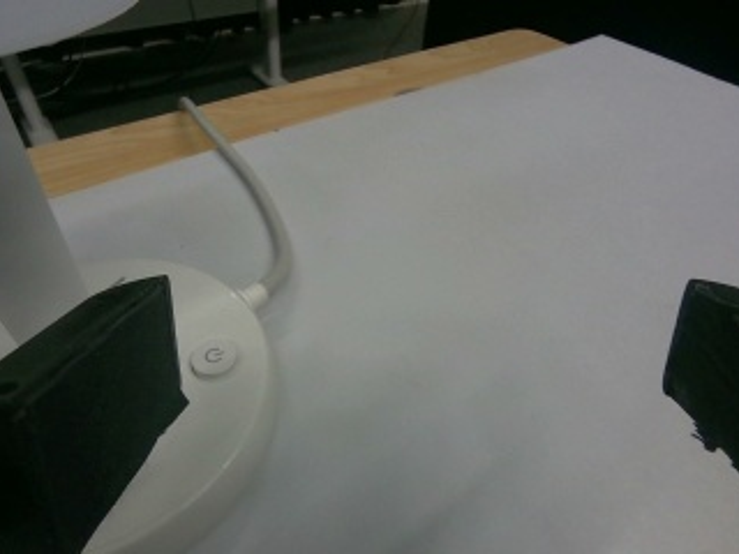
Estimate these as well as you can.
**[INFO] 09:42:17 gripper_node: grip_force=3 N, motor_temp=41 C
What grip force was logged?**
3 N

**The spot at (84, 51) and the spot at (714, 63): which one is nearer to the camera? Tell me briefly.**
Going with the spot at (714, 63).

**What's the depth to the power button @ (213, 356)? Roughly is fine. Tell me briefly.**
Roughly 166 millimeters from the viewpoint.

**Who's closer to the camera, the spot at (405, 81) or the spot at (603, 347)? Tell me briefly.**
The spot at (603, 347) sits closer.

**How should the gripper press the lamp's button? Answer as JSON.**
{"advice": "Close the fingers and press straight down gently on the button, without tipping the lamp."}

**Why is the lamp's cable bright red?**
The cable is not red; it is white or light grey.

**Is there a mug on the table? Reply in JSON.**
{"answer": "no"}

